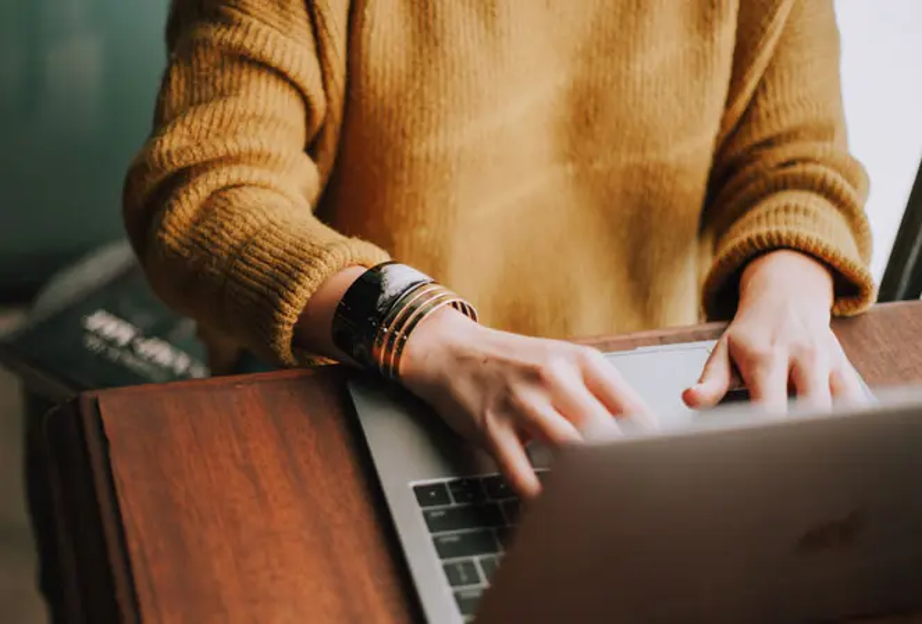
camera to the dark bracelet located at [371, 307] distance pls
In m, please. 0.891
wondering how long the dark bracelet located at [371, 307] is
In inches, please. 2.5
